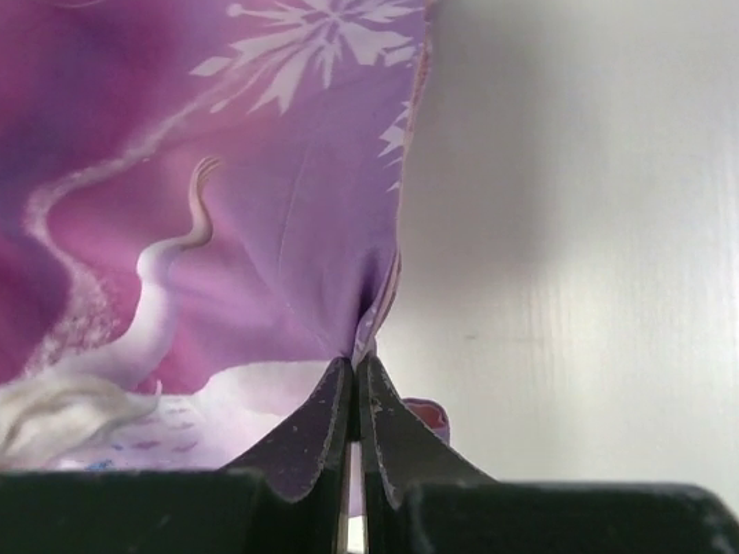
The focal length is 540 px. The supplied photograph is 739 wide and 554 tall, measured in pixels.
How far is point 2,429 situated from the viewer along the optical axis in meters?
0.252

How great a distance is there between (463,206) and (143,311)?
174mm

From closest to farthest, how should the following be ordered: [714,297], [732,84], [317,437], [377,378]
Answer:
[317,437]
[377,378]
[732,84]
[714,297]

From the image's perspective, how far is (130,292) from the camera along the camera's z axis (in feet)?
0.872

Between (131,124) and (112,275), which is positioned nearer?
(112,275)

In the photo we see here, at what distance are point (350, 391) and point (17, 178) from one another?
0.921 ft

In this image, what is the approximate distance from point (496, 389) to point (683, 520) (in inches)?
11.57

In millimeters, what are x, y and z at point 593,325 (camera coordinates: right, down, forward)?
(118, 25, 282)

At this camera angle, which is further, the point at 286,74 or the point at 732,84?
the point at 286,74

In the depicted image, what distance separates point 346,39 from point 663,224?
181 millimetres

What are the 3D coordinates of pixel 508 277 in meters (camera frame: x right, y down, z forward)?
(0.076, 0.000, 0.295)

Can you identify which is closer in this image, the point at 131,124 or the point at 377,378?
the point at 377,378

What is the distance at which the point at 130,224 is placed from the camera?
279mm

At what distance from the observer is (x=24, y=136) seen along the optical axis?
30.7 cm

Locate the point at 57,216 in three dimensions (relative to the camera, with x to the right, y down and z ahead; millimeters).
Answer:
(-169, -33, 290)

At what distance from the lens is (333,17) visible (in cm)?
28.0

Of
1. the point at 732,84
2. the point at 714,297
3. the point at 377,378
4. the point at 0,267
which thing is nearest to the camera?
the point at 377,378

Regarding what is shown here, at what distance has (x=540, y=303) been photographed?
0.291 metres

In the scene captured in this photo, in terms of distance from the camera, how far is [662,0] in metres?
0.236

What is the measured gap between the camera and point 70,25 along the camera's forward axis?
0.317 metres

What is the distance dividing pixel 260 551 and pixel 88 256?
28.5 cm

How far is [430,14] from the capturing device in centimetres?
27.7

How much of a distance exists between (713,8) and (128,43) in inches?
11.76
